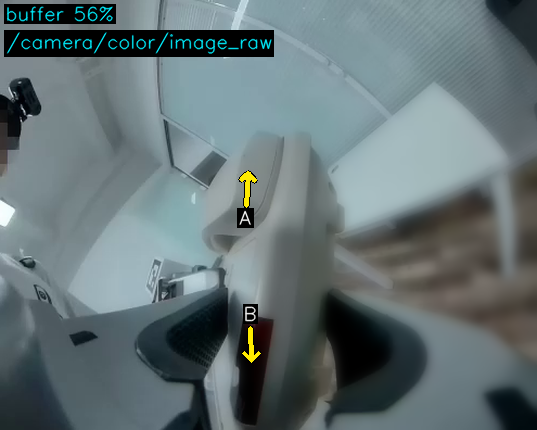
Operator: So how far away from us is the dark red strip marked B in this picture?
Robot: about 6.9cm
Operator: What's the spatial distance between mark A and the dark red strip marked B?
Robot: about 10.0cm
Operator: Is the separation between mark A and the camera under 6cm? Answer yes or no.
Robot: no
